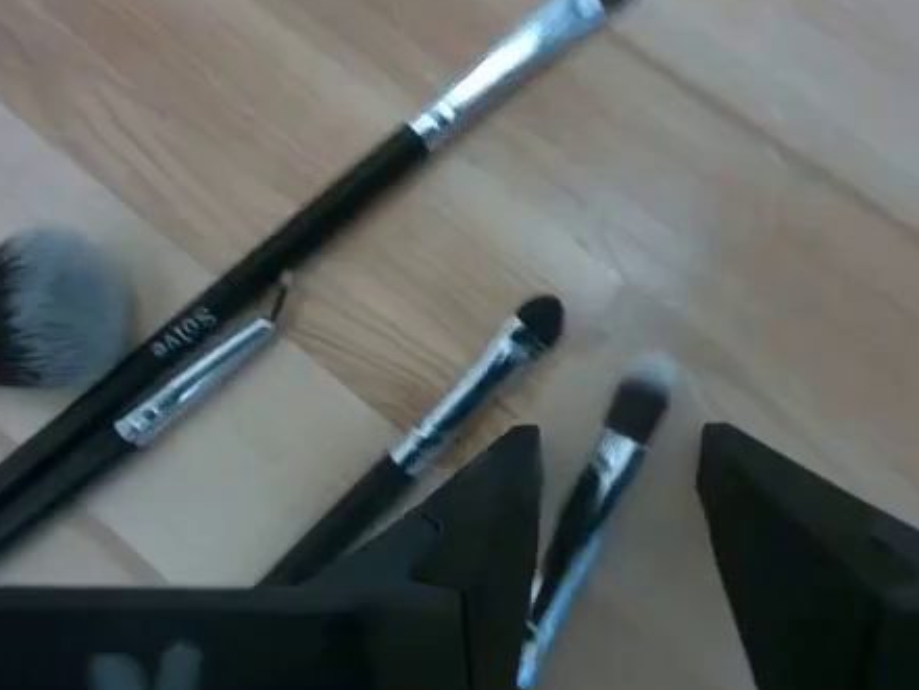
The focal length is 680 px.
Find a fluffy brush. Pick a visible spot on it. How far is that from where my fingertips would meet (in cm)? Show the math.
Where the fingertips would meet: pixel (622, 444), depth: about 10.9 cm
Fluffy brush: pixel (36, 309), depth: about 10.2 cm
Forward = object depth - fingertip depth = 10.2 - 10.9 = -0.7 cm
Right of the fingertips: about -9.0 cm
Down from the fingertips: about -2.2 cm
Straight-line distance = sqrt(forward^2 + right^2 + down^2) = sqrt((-0.7)^2 + (-9.0)^2 + (-2.2)^2) = 9.3 cm
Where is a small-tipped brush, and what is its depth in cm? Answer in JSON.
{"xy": [594, 472], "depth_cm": 9.9}
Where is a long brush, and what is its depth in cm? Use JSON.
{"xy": [407, 140], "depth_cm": 10.6}
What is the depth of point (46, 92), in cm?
11.3
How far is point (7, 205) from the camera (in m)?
0.11
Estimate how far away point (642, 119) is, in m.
0.11
